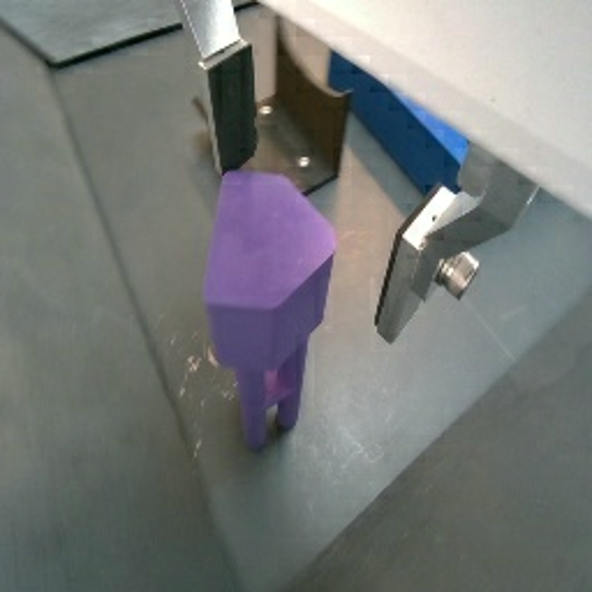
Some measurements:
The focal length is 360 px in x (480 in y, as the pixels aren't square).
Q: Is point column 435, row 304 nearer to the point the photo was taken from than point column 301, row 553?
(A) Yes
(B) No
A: B
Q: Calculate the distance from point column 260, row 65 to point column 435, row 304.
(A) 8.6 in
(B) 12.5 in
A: B
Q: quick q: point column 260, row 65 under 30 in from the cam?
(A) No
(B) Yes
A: B
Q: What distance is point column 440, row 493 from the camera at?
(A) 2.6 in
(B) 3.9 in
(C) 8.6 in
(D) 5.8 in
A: C
